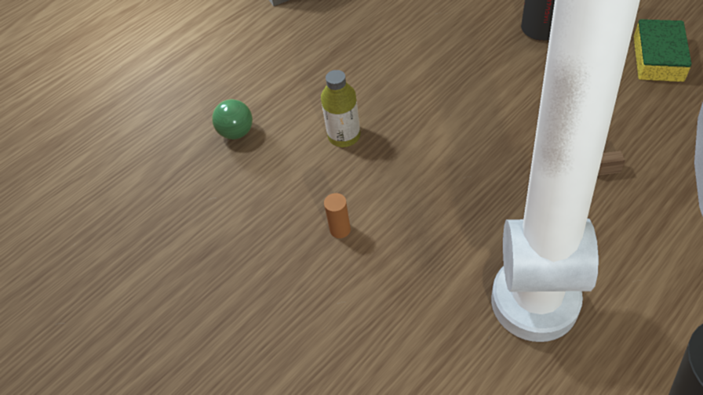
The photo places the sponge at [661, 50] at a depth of 1099 millimeters.
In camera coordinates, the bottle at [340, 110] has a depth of 1019 millimeters.
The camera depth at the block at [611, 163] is 985 millimeters.
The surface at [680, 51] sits 1094 millimeters from the camera.
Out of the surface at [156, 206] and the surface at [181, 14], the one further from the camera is the surface at [181, 14].
